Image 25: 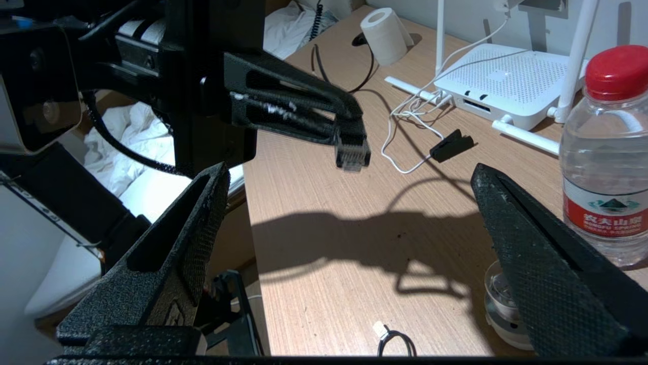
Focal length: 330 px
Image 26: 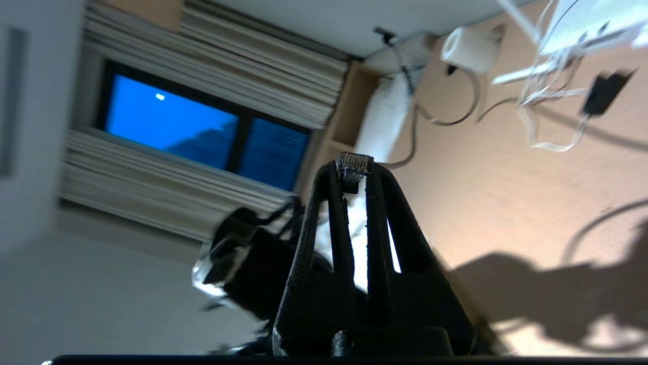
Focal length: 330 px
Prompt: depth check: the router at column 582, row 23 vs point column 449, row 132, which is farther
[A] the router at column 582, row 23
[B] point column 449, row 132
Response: [B]

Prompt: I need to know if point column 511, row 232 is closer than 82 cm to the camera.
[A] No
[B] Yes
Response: [B]

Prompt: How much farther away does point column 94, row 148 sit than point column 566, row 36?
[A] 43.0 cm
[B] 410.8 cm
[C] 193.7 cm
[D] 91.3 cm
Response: [C]

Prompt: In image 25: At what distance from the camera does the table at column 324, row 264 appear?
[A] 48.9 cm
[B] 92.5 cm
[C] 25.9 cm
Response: [A]

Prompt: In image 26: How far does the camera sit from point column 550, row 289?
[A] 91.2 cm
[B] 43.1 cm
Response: [B]

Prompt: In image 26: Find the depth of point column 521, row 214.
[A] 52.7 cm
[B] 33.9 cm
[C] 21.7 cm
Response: [A]

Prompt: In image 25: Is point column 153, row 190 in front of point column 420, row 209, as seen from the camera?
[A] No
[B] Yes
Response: [A]

